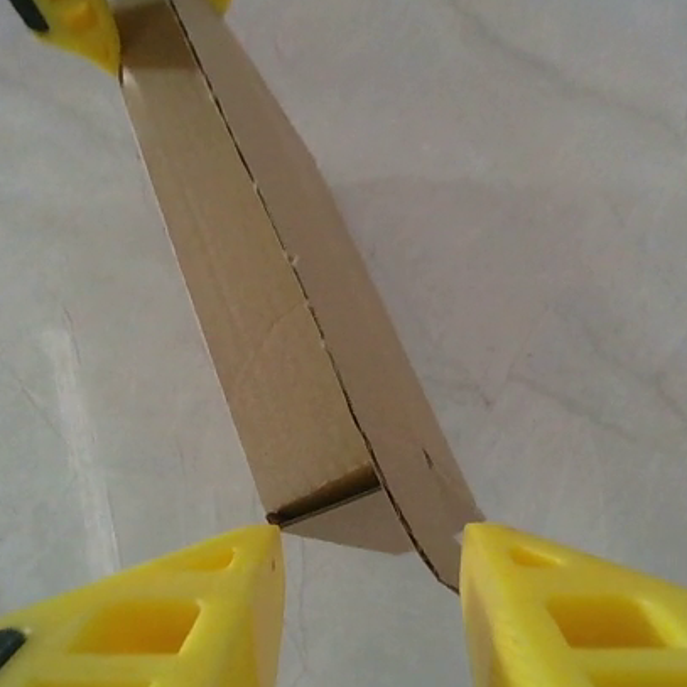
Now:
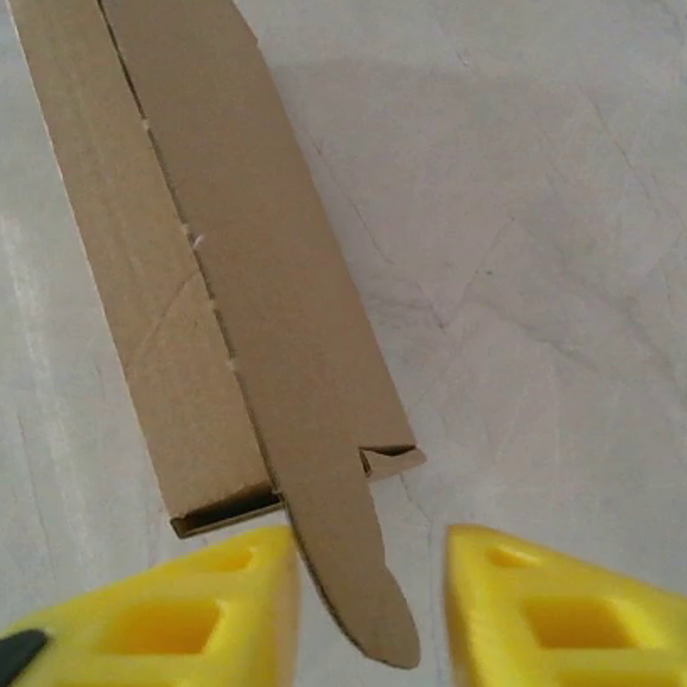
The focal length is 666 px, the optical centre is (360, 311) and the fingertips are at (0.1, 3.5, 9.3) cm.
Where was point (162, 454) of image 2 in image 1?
[258, 461]
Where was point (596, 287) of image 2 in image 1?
[628, 365]
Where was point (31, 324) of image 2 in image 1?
[120, 412]
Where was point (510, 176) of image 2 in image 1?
[542, 270]
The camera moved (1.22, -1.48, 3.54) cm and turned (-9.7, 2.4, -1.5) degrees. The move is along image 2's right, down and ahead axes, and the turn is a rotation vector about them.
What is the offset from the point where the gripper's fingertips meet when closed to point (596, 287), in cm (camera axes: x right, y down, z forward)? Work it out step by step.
In image 1: (628, 365)
Lens distortion: small
Without the rotation = (628, 365) rotated by (9.7, -2.4, 1.5) degrees = (596, 259)
Disparity in y = 259 - 287 = -28 px
Pixels from centre = 259 - 311 = -52 px
Depth = (focal length * move down - pixels from centre * move ahead) / disparity = (666 * (-1.48) - (-52) * 3.54) / (-28) = (-985.68 - (-184.08)) / (-28) = -801.6 / (-28) = 28.6 cm
Right of the camera = (x - centre x) * depth / focal length = (596 - 360) * 28.6 / 666 = 10.1 cm
Down from the camera = (y - centre y) * depth / focal length = (287 - 311) * 28.6 / 666 = -1.0 cm
Offset = (right, down, depth) - fingertips = (10.1, -1.0, 28.6) - (0.1, 3.5, 9.3) = (10.0, -4.5, 19.3) cm
Would closing now pinch that exact spot? no
